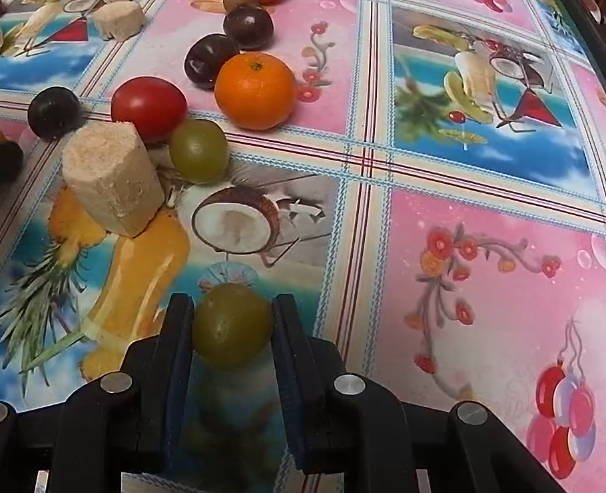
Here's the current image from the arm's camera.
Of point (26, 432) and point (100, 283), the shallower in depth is point (26, 432).
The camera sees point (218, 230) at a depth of 0.152m.
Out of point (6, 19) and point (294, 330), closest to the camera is point (294, 330).
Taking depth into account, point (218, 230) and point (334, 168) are 0.055m apart.
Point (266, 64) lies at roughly 0.157m from the camera.
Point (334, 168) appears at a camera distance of 0.170m.
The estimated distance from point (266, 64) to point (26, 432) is 0.153m.
